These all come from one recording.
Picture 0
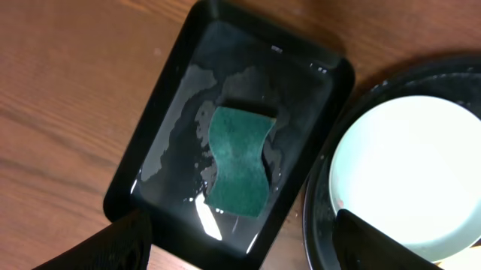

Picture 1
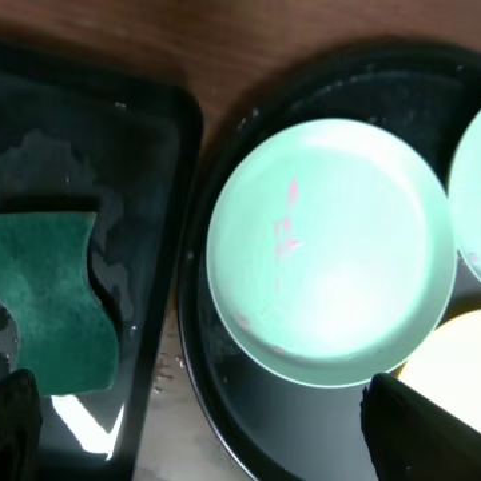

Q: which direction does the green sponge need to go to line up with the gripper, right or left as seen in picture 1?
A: right
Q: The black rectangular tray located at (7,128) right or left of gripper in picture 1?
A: left
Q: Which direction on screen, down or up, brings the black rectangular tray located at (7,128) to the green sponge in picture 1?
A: down
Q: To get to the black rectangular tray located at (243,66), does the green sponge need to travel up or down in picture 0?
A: up
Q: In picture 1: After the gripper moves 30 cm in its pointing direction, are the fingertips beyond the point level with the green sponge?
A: yes
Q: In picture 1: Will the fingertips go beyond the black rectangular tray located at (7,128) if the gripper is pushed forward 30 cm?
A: yes
